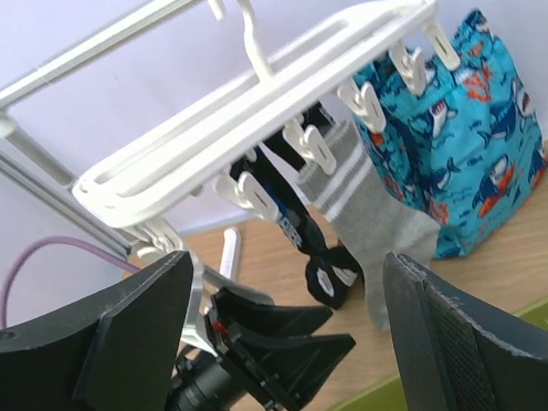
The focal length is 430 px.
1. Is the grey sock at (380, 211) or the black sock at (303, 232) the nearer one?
The grey sock.
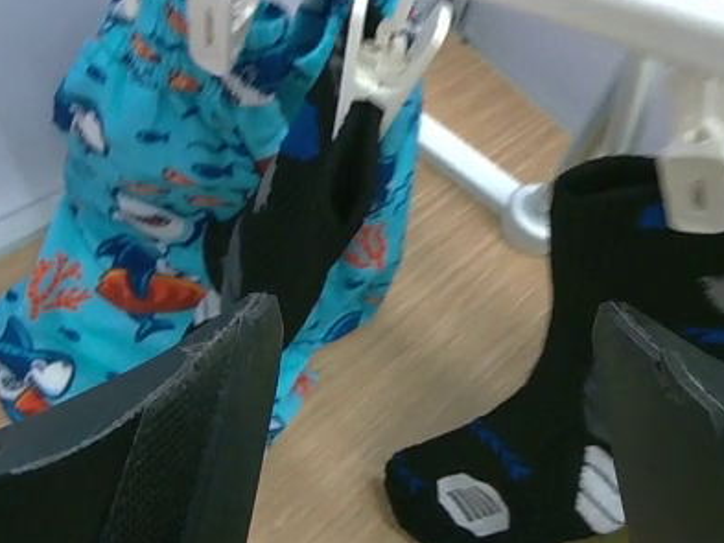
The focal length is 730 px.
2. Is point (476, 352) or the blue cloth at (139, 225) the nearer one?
The blue cloth at (139, 225).
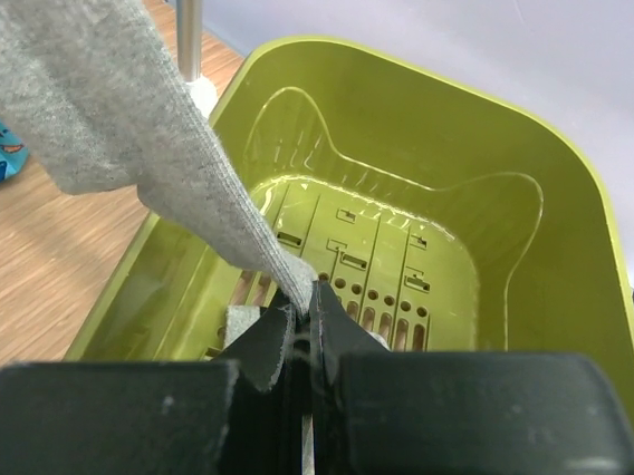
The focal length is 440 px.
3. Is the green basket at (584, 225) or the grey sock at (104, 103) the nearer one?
The grey sock.
